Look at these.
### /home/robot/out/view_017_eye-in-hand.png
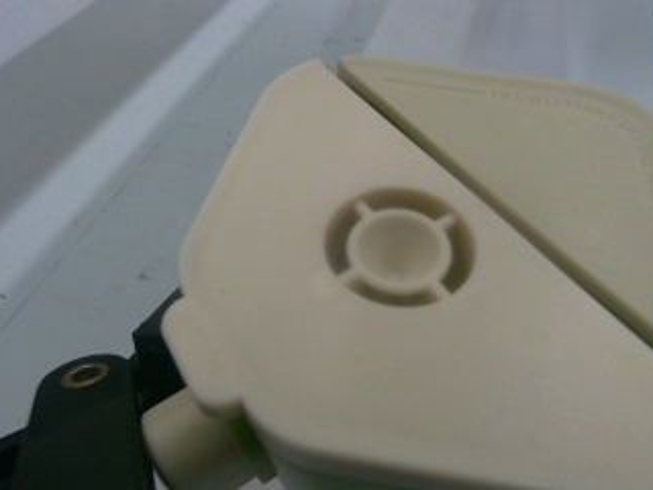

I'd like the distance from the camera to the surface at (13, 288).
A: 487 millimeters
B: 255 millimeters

B: 255 millimeters

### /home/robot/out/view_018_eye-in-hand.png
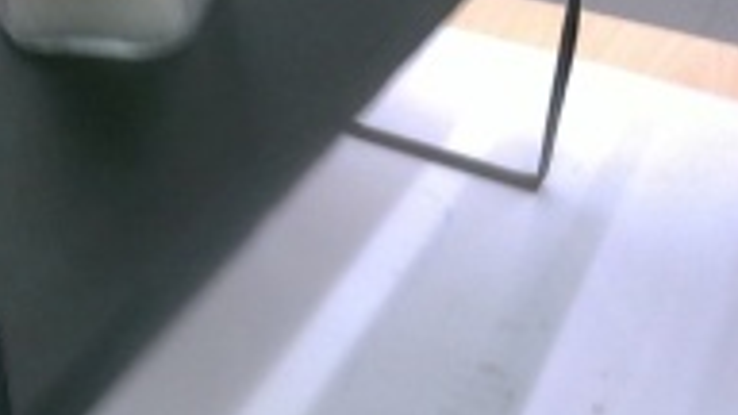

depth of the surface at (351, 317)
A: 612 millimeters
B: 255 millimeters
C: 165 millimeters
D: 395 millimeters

D: 395 millimeters

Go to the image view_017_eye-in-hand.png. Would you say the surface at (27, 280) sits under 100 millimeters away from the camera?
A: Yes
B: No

B: No

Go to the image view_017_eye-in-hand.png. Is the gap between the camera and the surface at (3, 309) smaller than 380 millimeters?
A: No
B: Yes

B: Yes

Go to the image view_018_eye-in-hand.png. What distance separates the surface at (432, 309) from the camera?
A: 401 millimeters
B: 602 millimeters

A: 401 millimeters

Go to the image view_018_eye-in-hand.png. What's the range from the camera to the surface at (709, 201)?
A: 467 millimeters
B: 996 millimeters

A: 467 millimeters

